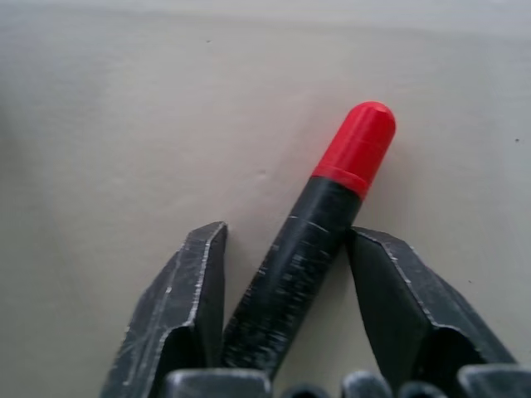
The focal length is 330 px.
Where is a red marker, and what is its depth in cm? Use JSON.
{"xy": [275, 303], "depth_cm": 8.5}
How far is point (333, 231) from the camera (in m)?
0.09
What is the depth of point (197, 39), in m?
0.12
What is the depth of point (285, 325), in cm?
8.5
